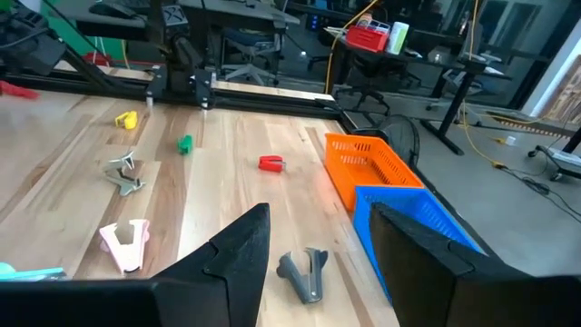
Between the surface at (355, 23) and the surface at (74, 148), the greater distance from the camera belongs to the surface at (355, 23).
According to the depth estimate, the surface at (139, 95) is 60.3 cm from the camera.
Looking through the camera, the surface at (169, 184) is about 40.6 cm away.
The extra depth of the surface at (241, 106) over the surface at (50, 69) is 22.4 cm.
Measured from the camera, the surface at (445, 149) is 301.6 cm away.
